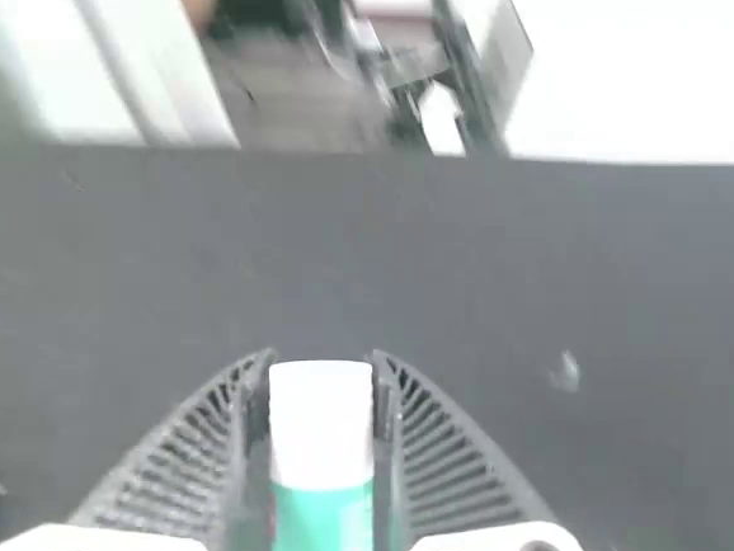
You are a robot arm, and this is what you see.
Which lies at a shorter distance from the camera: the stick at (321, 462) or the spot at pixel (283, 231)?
the stick at (321, 462)

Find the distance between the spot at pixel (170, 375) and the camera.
30.6cm

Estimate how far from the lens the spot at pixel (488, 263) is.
35.5cm

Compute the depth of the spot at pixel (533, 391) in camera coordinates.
31.3cm

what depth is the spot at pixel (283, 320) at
32.7cm

